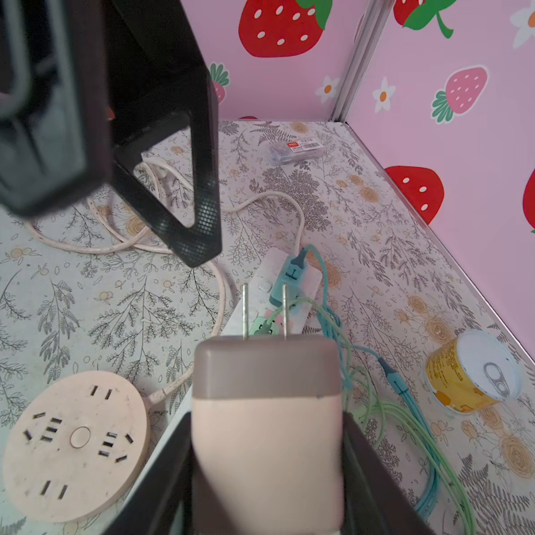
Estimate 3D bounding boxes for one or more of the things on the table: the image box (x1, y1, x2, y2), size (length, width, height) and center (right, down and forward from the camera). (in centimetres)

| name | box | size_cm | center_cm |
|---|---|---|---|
| yellow can | [425, 330, 521, 414] | [7.4, 6.8, 6.1] | [23.1, 11.8, 35.4] |

